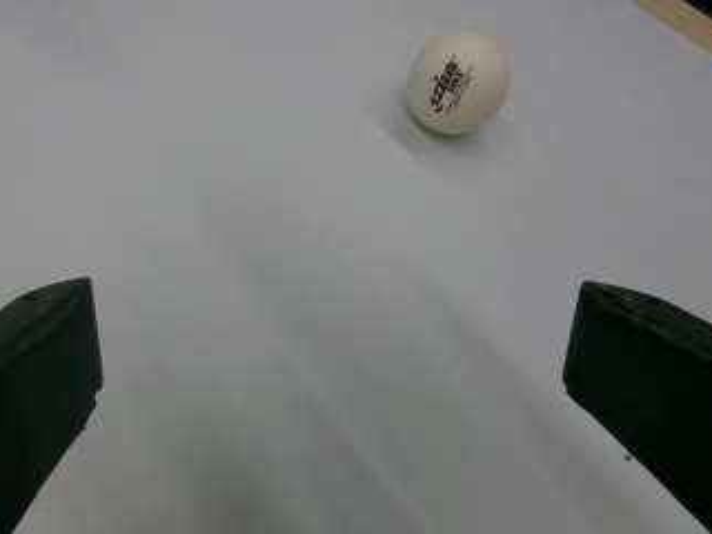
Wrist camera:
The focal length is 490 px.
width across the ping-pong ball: 0.038 m
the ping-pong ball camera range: 0.179 m
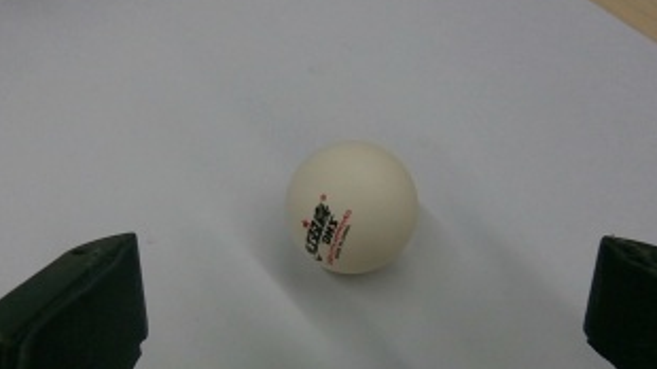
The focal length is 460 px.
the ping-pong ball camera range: 0.122 m
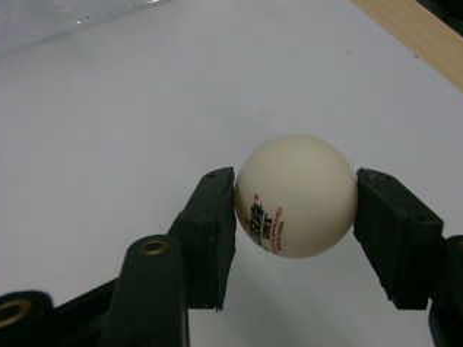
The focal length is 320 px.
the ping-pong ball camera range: 0.082 m
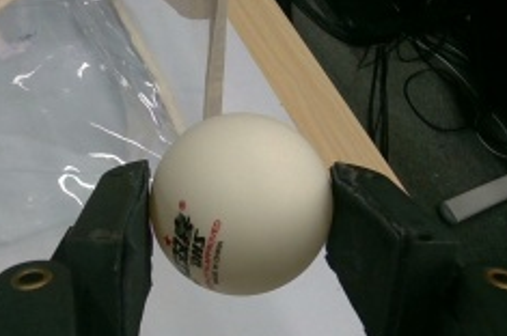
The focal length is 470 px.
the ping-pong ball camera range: 0.083 m
